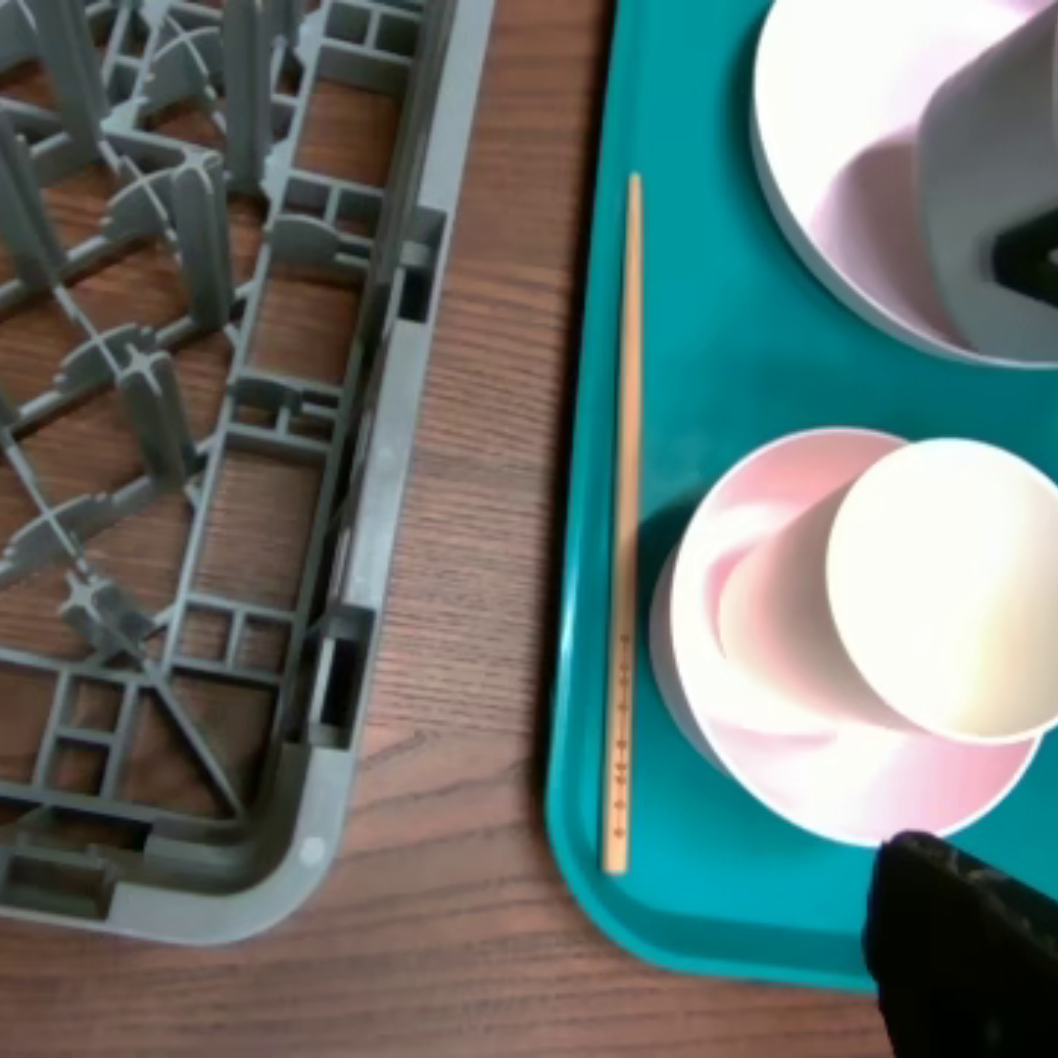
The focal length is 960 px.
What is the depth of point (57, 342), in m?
0.300
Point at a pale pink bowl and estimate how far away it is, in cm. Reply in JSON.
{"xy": [862, 783], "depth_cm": 27.5}
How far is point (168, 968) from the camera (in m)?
0.269
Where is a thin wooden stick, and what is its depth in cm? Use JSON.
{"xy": [633, 239], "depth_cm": 33.6}
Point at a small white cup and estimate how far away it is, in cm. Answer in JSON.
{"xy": [915, 618], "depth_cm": 23.9}
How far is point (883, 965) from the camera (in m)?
0.094
